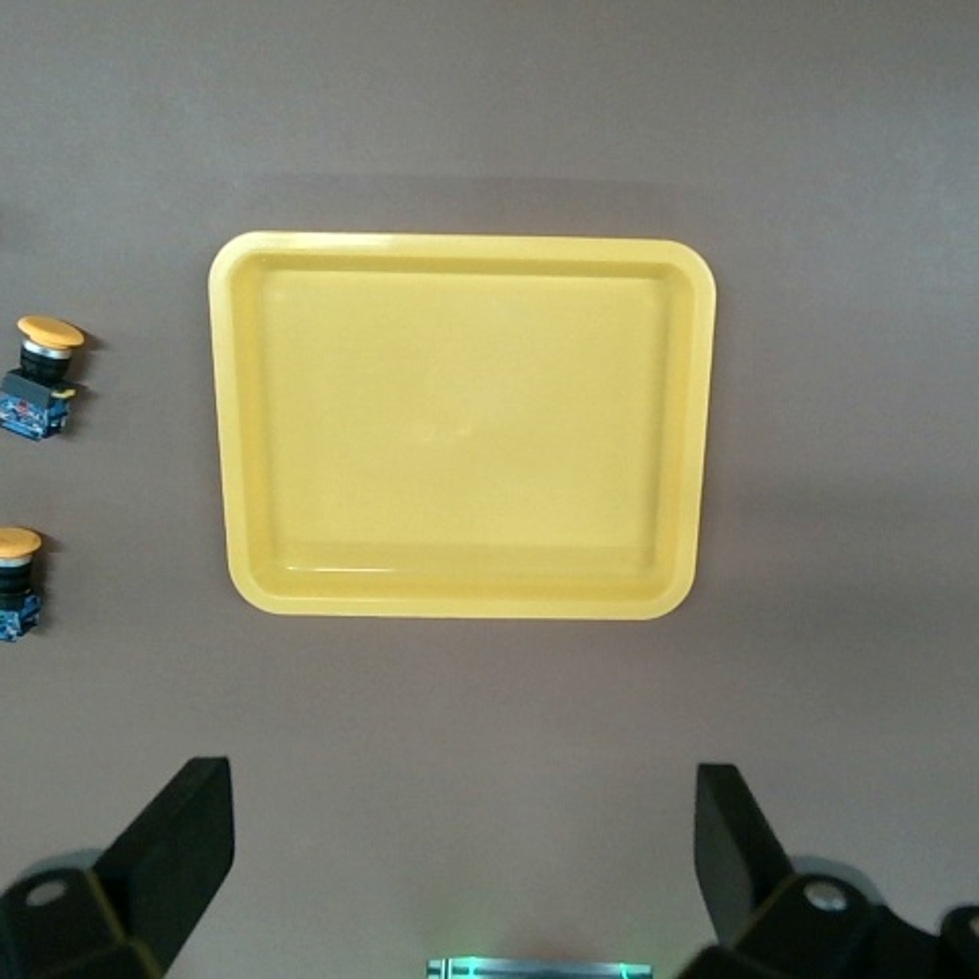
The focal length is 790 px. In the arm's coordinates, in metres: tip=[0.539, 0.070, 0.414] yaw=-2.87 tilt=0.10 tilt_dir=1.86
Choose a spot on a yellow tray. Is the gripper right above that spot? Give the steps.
Yellow tray: pixel (235, 429)
Going straight down, the gripper lands at: (503, 451)
Gap right in the image ≈ -0.181 m
Gap up in the image ≈ 0.022 m
Image right, in the arm's axes = (cos(yaw), sin(yaw)) = (cos(-2.87), sin(-2.87)) = (-0.963, -0.268)
Image up, in the arm's axes = (-sin(yaw), cos(yaw)) = (0.268, -0.963)
Move = gap right × image right + gap up × image up = -0.181 × (-0.963, -0.268) + 0.022 × (0.268, -0.963) = (0.180, 0.027) m
New position = tip + move = (0.539, 0.070) + (0.180, 0.027) = (0.719, 0.097) m
Distance to move = √(0.180² + 0.027²) = 0.182 m
Lined up (within 0.02 m)? 0.182 ≥ 0.02, so no
